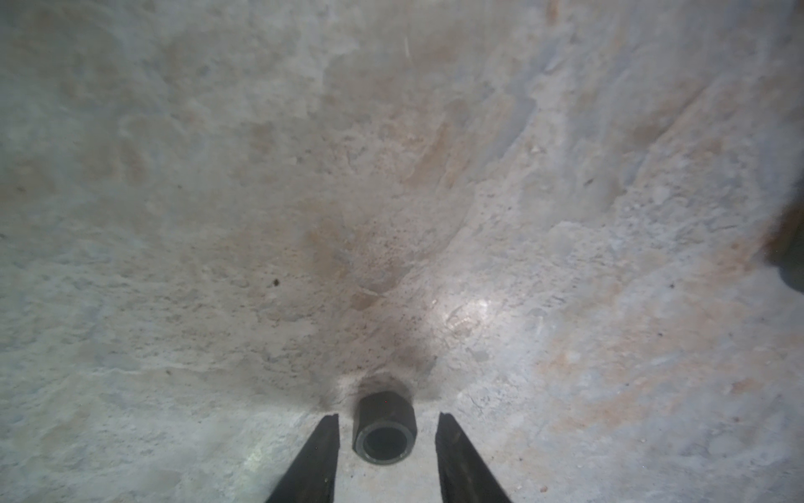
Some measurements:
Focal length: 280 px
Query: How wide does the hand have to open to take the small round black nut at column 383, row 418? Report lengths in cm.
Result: 2.0
